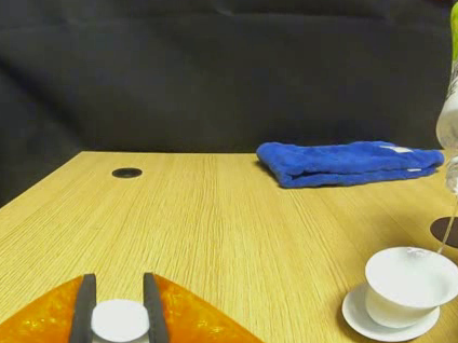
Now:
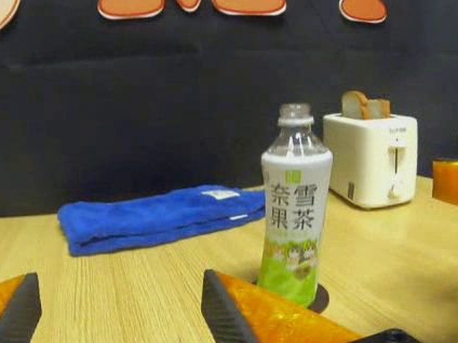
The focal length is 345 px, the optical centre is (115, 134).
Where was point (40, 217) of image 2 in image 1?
[231, 155]
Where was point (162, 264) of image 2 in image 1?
[364, 202]
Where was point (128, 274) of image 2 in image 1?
[338, 207]
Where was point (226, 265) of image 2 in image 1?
[415, 211]
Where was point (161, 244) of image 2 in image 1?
[357, 184]
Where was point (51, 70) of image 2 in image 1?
[262, 21]
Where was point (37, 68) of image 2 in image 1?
[250, 17]
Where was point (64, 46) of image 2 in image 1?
[274, 1]
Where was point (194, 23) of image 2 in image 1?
out of view
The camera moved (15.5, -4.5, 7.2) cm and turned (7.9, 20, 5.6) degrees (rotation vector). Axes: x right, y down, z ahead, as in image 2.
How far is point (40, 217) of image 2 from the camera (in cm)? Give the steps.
In image 1: (231, 155)
Lens distortion: too large to triangulate
Estimated depth ~ 64.4 cm
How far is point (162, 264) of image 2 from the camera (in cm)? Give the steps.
In image 1: (364, 202)
Lens distortion: too large to triangulate
Estimated depth ~ 41.7 cm
